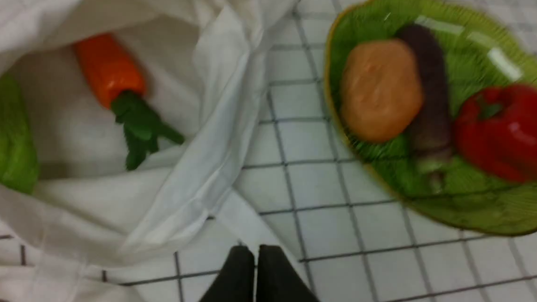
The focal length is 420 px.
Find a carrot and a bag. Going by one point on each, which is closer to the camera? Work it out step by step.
Carrot: at (111, 71), depth ≈ 30.9 cm
Bag: at (105, 217), depth ≈ 27.9 cm
Comparison: 27.9 < 30.9
Closer: bag
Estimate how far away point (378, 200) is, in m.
0.354
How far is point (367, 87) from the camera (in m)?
0.338
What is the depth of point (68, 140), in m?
0.308
